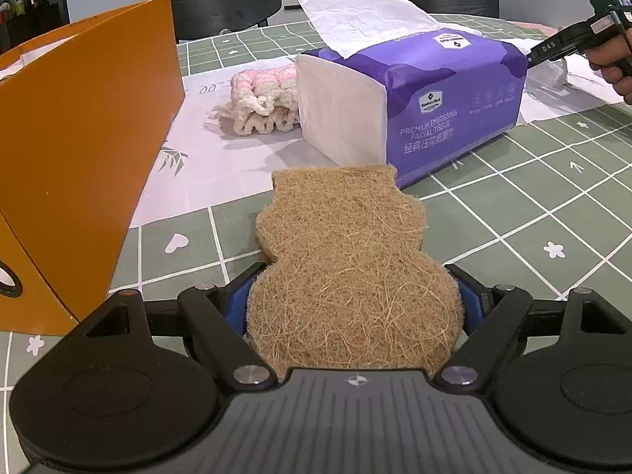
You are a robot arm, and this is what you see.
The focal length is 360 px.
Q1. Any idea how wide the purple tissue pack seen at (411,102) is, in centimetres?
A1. 8.5 cm.

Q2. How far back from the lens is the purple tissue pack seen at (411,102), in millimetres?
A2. 180 mm.

